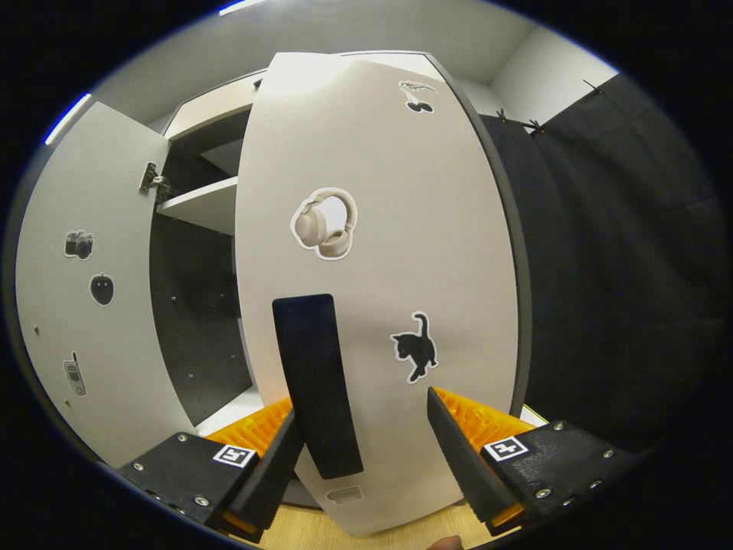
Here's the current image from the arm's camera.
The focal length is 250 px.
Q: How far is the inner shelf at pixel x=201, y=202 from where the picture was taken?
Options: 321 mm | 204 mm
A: 321 mm
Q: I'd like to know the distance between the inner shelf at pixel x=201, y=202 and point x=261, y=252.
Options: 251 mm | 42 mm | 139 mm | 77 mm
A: 251 mm
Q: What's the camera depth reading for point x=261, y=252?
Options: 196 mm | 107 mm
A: 196 mm
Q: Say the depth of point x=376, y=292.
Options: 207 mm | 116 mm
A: 207 mm
